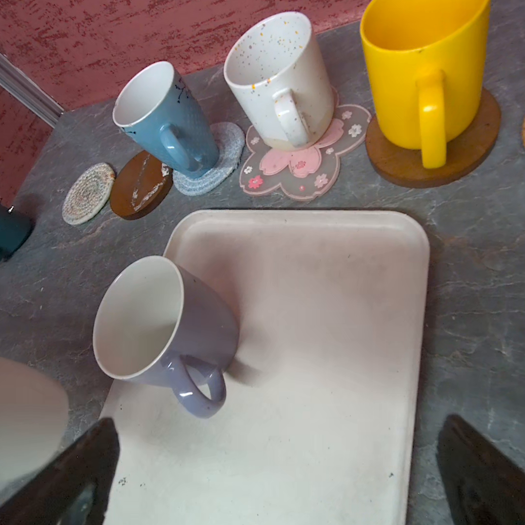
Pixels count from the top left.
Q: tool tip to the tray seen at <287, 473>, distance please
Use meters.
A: 0.172 m.
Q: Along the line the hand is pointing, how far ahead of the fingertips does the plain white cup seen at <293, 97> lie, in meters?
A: 0.258 m.
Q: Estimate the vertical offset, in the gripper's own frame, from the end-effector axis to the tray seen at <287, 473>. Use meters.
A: Down: 0.150 m.
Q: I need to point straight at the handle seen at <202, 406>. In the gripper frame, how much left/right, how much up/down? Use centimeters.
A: Left: 4.8 cm; down: 9.4 cm.
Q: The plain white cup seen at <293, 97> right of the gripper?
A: Yes.
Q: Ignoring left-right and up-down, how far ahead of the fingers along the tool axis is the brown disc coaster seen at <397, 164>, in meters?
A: 0.234 m.
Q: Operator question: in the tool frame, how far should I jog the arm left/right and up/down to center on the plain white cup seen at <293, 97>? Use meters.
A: Right: 0.016 m; up: 0.073 m.
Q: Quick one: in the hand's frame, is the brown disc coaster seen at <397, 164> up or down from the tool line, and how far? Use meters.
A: Up: 0.023 m.
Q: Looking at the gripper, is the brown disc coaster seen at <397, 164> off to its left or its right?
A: Right.
